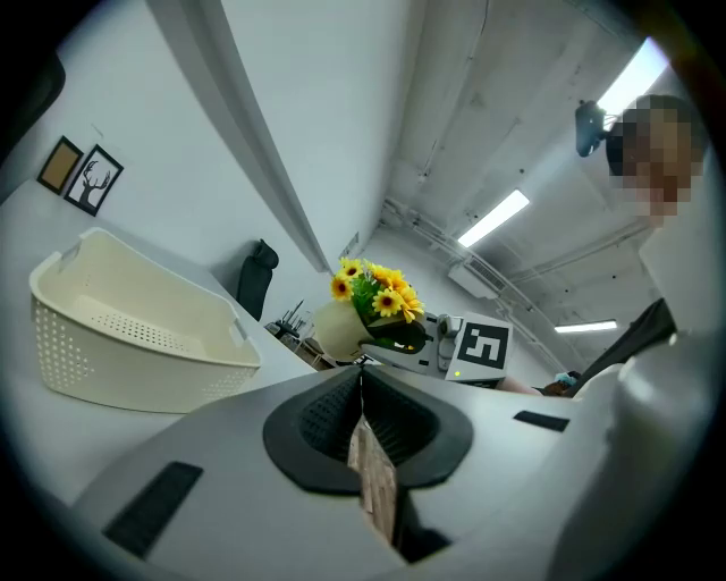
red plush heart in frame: 0
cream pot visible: 1
